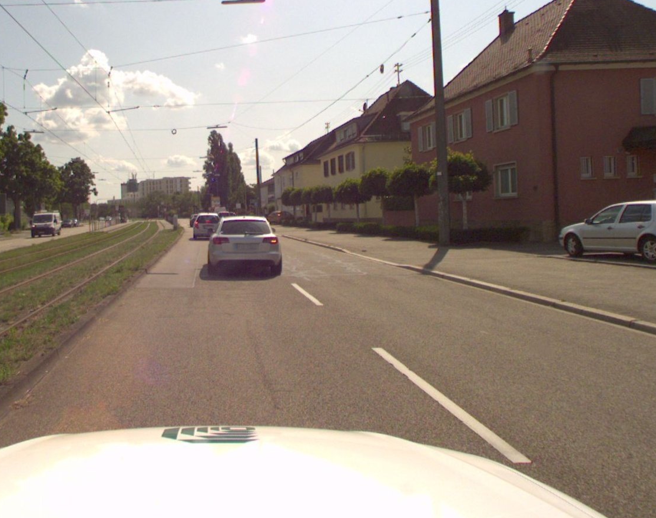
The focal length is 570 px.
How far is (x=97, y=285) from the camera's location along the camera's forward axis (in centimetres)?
1098

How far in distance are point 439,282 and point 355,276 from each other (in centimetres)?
193

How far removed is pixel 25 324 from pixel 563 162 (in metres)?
21.6

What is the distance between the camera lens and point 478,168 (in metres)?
24.3

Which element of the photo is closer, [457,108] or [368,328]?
[368,328]

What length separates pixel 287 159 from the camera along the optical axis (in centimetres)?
7831

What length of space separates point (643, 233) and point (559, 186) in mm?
9251

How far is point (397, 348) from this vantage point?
265 inches

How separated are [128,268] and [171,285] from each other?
3273mm

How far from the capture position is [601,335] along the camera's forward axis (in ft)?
25.9

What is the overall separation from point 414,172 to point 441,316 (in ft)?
68.1

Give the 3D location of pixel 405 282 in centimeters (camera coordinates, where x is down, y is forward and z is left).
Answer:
(46, 1287, -146)

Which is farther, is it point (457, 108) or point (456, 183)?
point (457, 108)

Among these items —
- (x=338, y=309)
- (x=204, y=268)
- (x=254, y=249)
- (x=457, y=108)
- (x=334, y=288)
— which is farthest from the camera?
(x=457, y=108)

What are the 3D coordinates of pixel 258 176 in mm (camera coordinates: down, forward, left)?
(-10308, 71707, 9263)

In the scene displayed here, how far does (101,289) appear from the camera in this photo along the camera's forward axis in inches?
417

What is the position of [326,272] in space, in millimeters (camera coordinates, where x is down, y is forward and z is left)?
(329, 14841, 191)

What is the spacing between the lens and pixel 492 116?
26973mm

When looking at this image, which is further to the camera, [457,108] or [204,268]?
[457,108]

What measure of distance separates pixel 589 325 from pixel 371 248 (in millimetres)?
14690

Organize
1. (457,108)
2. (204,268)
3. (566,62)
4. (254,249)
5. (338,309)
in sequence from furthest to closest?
(457,108) → (566,62) → (204,268) → (254,249) → (338,309)

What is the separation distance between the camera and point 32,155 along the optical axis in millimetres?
60977

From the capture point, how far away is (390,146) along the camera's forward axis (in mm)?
46535
